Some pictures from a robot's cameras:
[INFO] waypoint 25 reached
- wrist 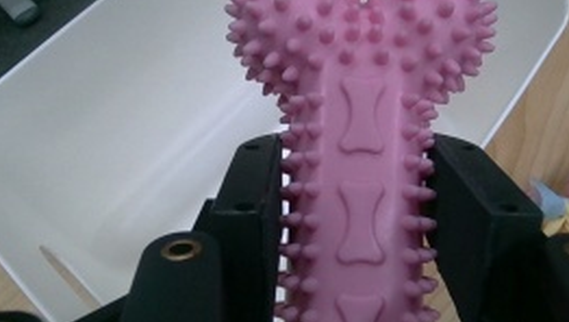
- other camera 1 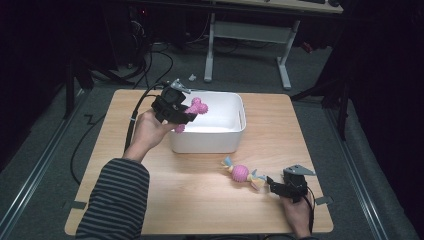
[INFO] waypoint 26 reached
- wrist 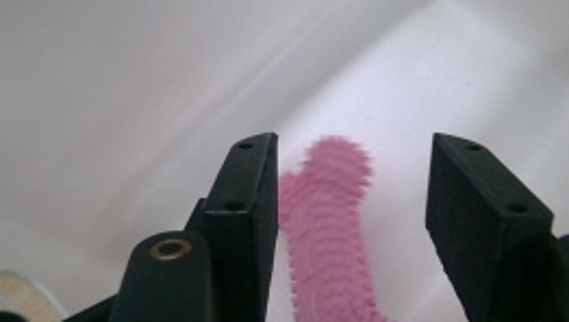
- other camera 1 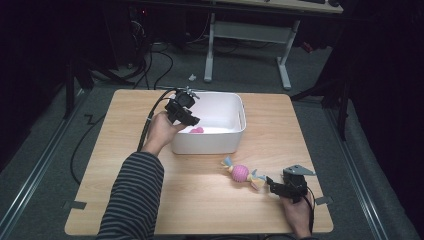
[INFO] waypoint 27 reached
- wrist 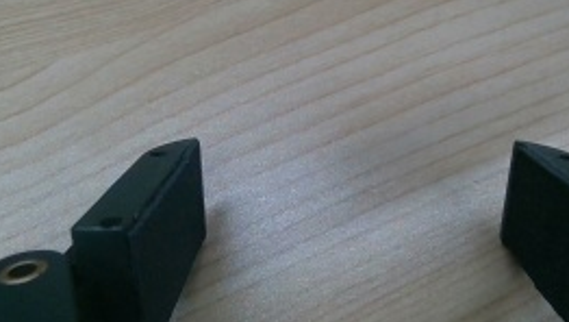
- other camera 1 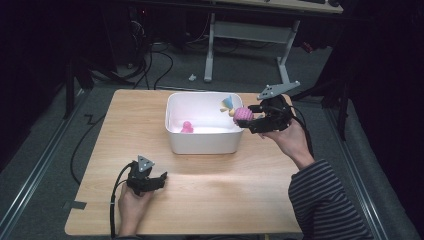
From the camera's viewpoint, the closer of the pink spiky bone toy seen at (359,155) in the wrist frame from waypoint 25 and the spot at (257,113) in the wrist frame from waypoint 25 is the pink spiky bone toy seen at (359,155) in the wrist frame from waypoint 25.
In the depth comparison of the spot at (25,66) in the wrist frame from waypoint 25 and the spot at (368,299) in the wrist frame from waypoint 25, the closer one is the spot at (368,299) in the wrist frame from waypoint 25.
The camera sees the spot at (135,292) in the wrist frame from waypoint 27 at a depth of 6.8 centimeters.
